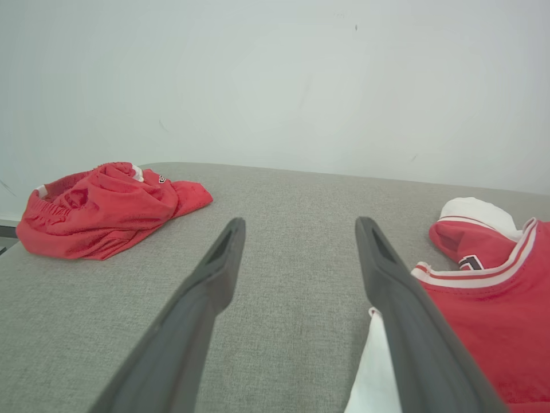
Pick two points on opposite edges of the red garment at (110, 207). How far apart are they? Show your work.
Actual size ≈ 9.2 cm
Opposite edges: (95, 168), (127, 248)
Size in the image = sqrt((127 - 95)^2 + (248 - 168)^2) = 86 px
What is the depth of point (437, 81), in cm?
56.9
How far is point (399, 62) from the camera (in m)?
0.554
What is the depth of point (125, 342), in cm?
20.7
